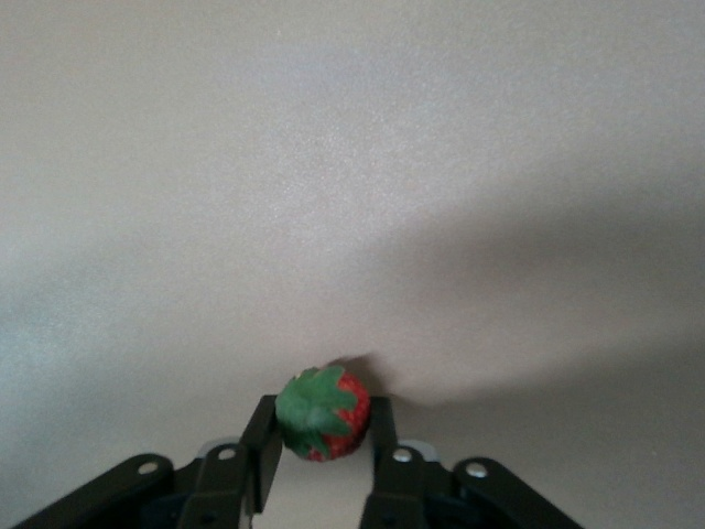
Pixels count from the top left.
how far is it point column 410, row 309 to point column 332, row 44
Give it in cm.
9.4 cm
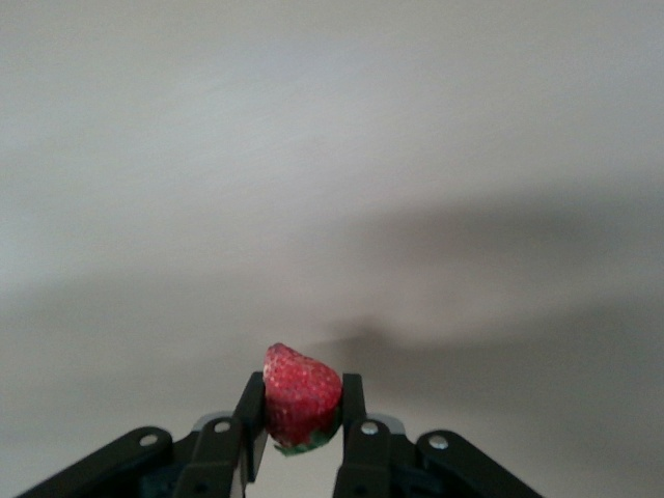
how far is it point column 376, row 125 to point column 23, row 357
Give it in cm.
24.4 cm
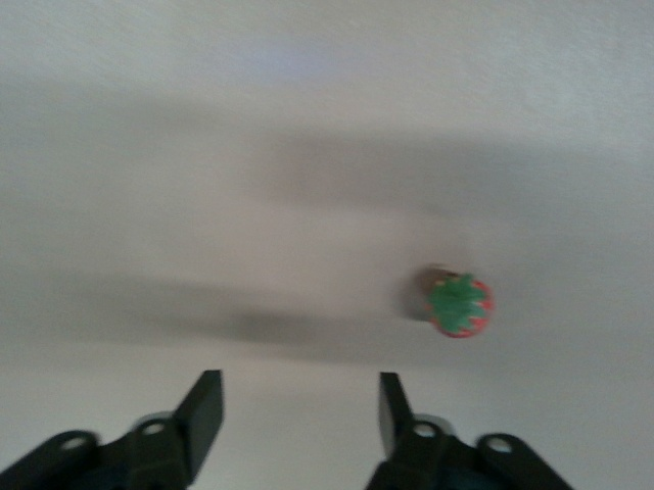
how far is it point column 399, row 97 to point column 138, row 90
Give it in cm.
10.9 cm
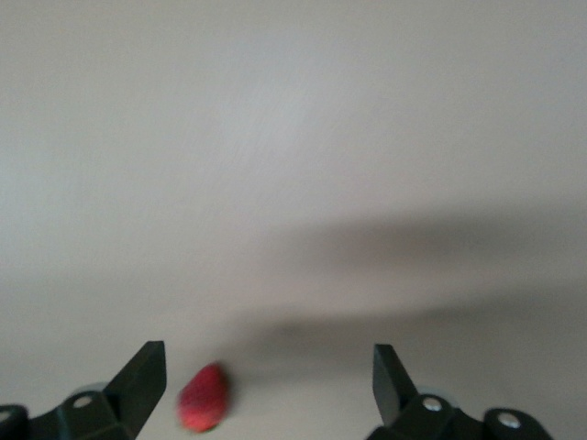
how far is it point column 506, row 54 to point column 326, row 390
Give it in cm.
22.0 cm
